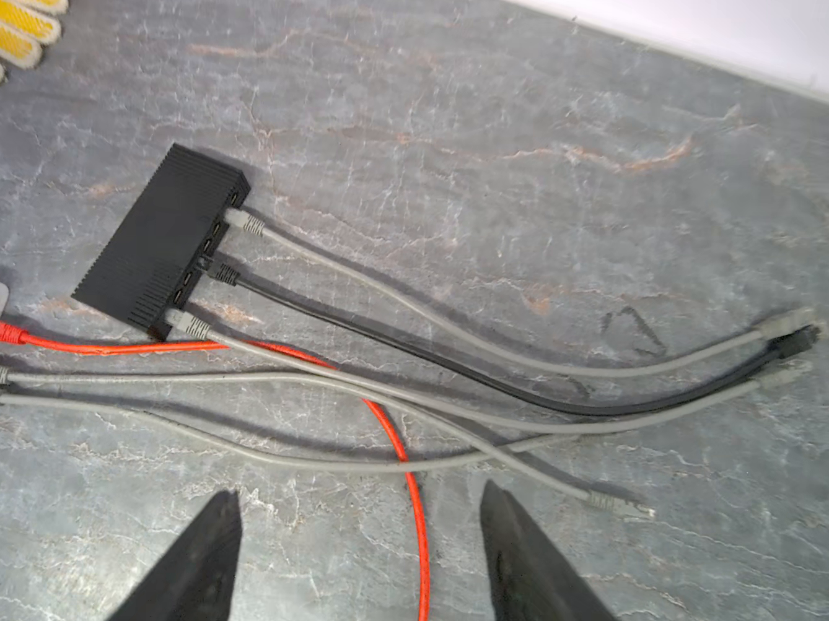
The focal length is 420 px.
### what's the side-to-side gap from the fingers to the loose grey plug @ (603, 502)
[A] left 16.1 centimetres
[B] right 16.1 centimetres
[B] right 16.1 centimetres

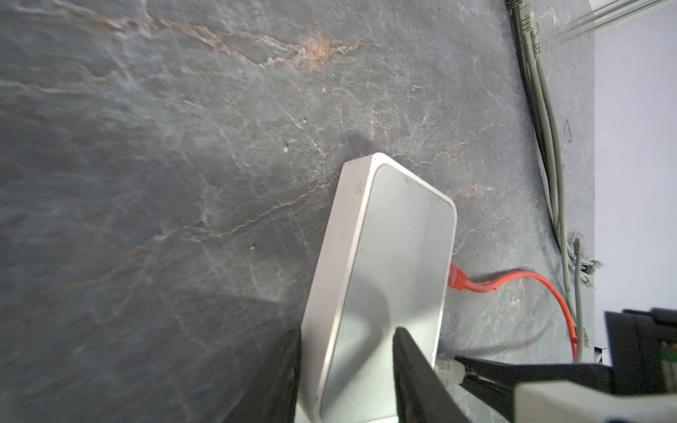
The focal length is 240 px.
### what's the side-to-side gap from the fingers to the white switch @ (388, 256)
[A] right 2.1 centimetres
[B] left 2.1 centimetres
[A] right 2.1 centimetres

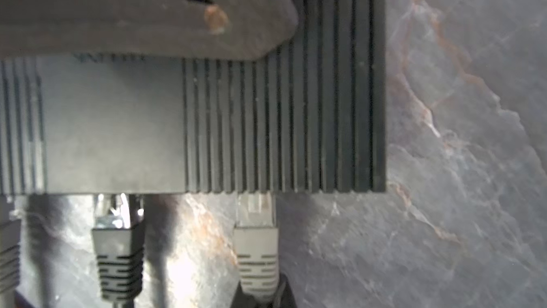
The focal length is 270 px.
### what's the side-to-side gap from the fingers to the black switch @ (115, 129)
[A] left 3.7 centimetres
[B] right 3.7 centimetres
[A] left 3.7 centimetres

